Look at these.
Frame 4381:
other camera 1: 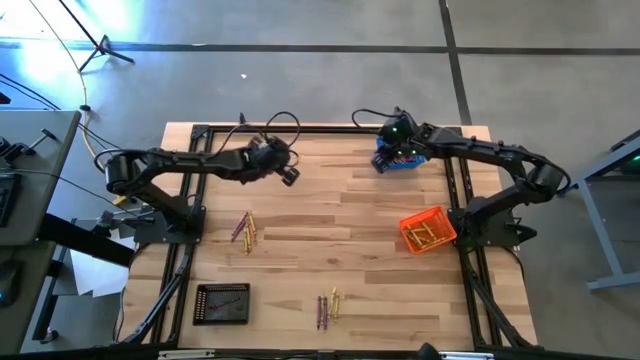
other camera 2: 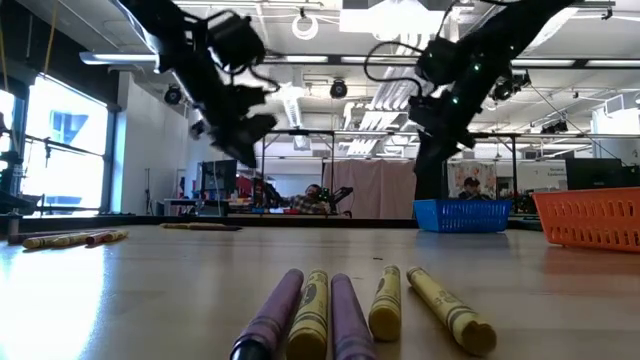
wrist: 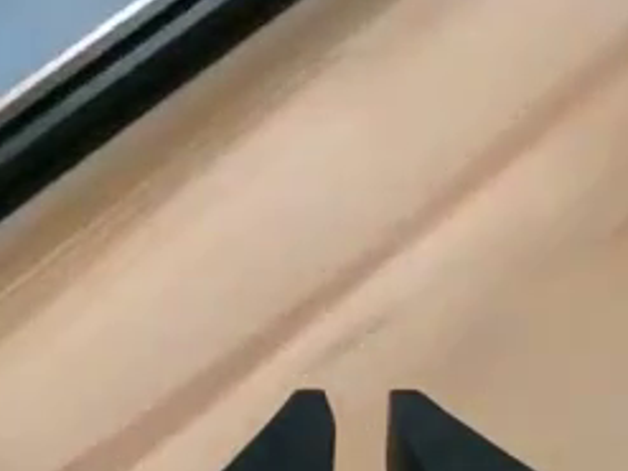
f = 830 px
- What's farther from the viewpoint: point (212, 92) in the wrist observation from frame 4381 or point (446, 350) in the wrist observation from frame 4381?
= point (212, 92) in the wrist observation from frame 4381
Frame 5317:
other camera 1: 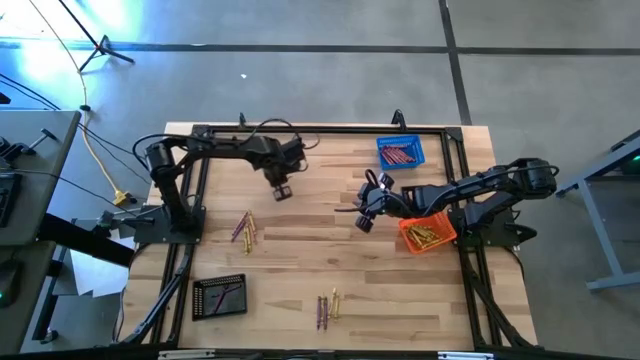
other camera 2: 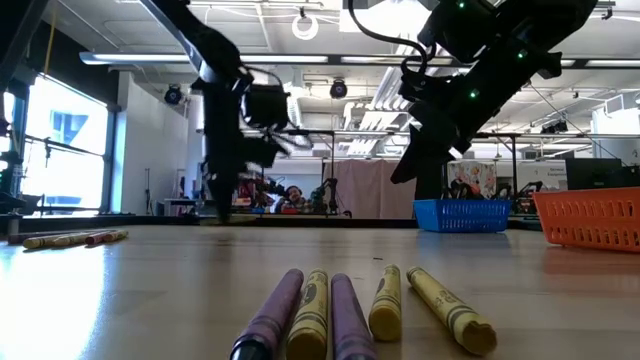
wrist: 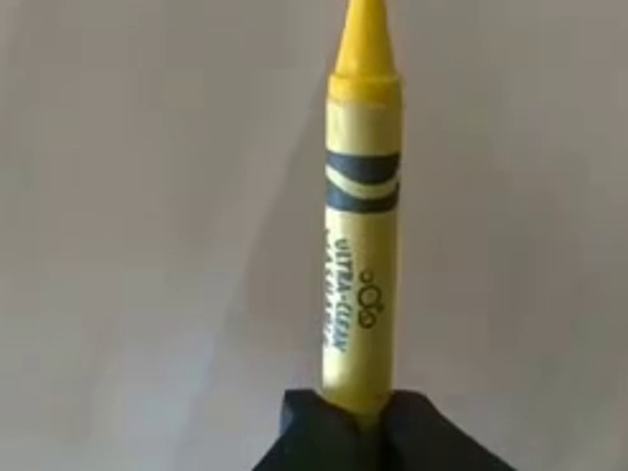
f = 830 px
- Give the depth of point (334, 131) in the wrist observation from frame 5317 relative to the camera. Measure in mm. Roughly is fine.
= 91
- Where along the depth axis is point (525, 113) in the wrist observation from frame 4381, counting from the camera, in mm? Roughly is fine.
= 257
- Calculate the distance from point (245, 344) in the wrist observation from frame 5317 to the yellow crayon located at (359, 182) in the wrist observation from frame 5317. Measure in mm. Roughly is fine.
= 41
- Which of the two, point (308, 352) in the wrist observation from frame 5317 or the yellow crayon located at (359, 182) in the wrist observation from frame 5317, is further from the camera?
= point (308, 352) in the wrist observation from frame 5317
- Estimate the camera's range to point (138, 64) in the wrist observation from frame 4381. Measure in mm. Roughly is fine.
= 267
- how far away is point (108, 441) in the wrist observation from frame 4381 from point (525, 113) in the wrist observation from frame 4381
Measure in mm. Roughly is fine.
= 157
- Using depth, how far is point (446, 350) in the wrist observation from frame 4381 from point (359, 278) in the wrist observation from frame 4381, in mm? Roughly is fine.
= 32
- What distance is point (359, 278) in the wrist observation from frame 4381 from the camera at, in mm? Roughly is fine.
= 238
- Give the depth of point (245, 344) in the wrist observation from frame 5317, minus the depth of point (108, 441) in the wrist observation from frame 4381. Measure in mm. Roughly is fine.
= -102
